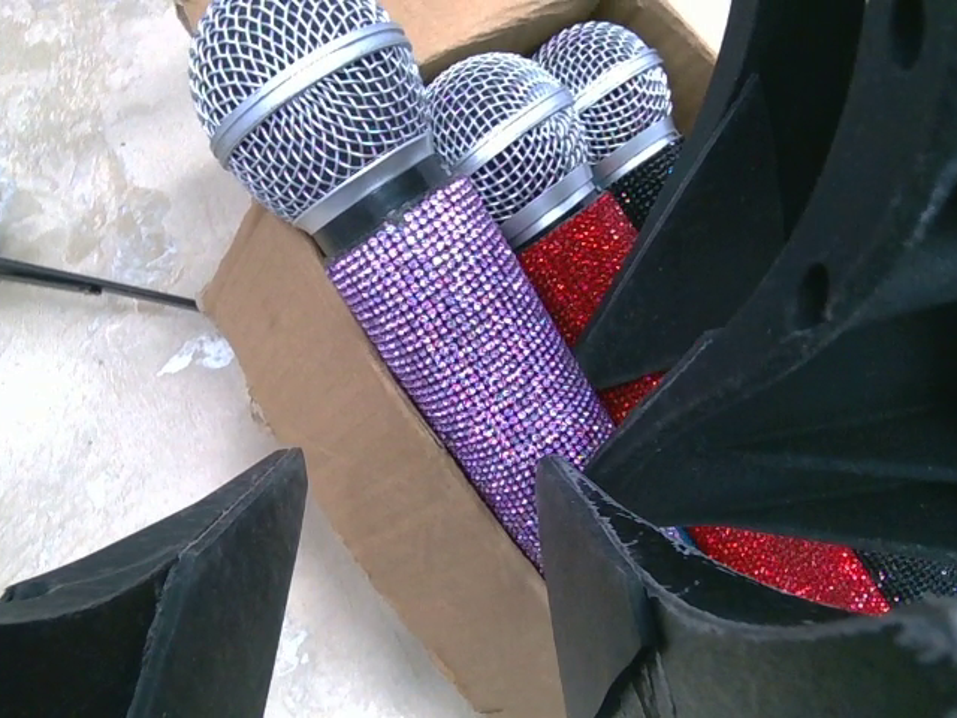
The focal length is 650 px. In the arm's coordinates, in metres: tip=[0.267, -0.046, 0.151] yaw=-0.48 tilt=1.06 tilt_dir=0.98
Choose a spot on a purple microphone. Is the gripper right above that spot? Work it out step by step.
Purple microphone: at (310, 93)
Going straight down, the gripper lands at: (411, 471)
Offset right in the picture ~ -0.029 m
Offset up in the picture ~ 0.072 m
Picture right, in the arm's axes = (cos(yaw), sin(yaw)) = (cos(-0.48), sin(-0.48)) = (0.887, -0.462)
Picture up, in the arm's axes = (-sin(yaw), cos(yaw)) = (0.462, 0.887)
Move = offset right * picture right + offset up * picture up = -0.029 * (0.887, -0.462) + 0.072 * (0.462, 0.887) = (0.008, 0.077) m
Target = tip + move = (0.267, -0.046) + (0.008, 0.077) = (0.275, 0.031) m
Length of the move = sqrt(0.008**2 + 0.077**2) = 0.077 m
Lined up (within 0.02 m)? 0.077 >= 0.02, so no
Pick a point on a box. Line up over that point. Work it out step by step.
Box: at (446, 567)
Going straight down, the gripper lands at: (411, 471)
Offset right in the picture ~ 0.012 m
Offset up in the picture ~ -0.025 m
Picture right, in the arm's axes = (cos(yaw), sin(yaw)) = (cos(-0.48), sin(-0.48)) = (0.887, -0.462)
Picture up, in the arm's axes = (-sin(yaw), cos(yaw)) = (0.462, 0.887)
Move = offset right * picture right + offset up * picture up = 0.012 * (0.887, -0.462) + (-0.025) * (0.462, 0.887) = (-0.001, -0.028) m
Target = tip + move = (0.267, -0.046) + (-0.001, -0.028) = (0.266, -0.074) m
Length of the move = sqrt((-0.001)**2 + (-0.028)**2) = 0.028 m
Lined up before the move (within 0.02 m)? 0.028 >= 0.02, so no
